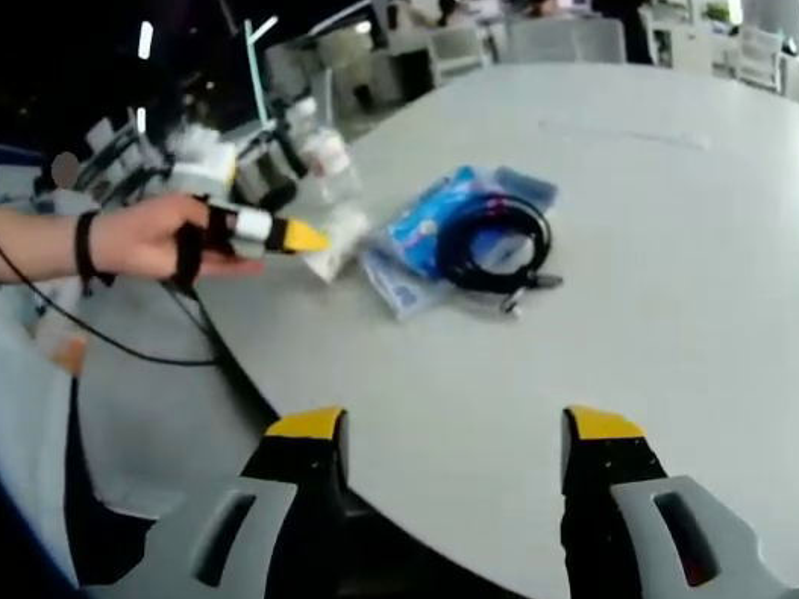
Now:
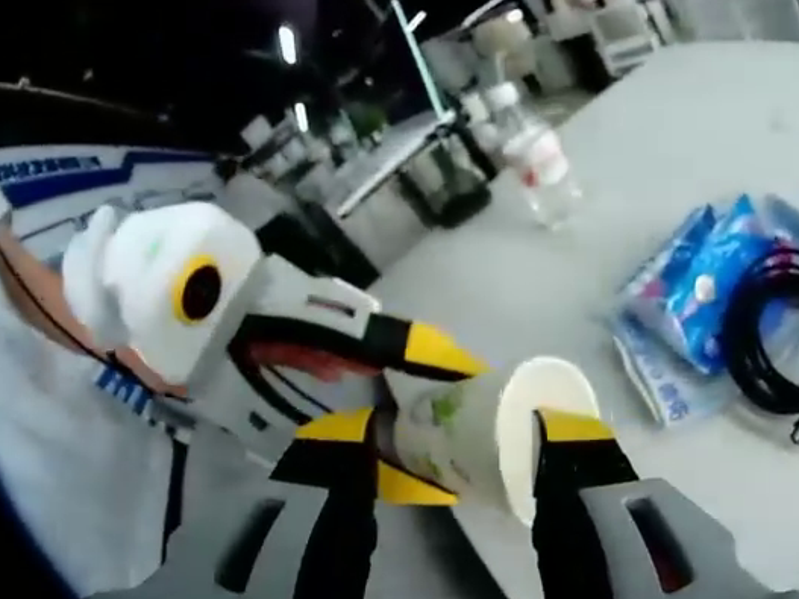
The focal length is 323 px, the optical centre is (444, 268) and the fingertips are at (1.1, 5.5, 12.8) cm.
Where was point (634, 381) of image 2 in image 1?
[376, 286]
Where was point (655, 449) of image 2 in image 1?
[397, 329]
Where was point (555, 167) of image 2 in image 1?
[339, 160]
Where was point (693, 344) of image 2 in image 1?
[415, 261]
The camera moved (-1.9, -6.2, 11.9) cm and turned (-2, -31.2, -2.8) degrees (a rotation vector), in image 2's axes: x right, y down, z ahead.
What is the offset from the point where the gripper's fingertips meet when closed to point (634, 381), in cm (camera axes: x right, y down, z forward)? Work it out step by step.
Same point in image 1: (376, 286)
Lens distortion: too large to triangulate
Depth ≈ 16.5 cm
Right of the camera ≈ 11.7 cm
Down from the camera ≈ 7.0 cm
From the fingertips = (right, down, depth) - fingertips = (11.7, 7.0, 16.5) - (1.1, 5.5, 12.8) = (10.6, 1.5, 3.7) cm
Between the fingers? no
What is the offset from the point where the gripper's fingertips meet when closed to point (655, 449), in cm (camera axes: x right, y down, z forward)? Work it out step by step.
Same point in image 1: (397, 329)
Lens distortion: too large to triangulate
Depth ≈ 13.9 cm
Right of the camera ≈ 12.6 cm
Down from the camera ≈ 10.9 cm
From the fingertips = (right, down, depth) - fingertips = (12.6, 10.9, 13.9) - (1.1, 5.5, 12.8) = (11.5, 5.4, 1.1) cm
Between the fingers? no
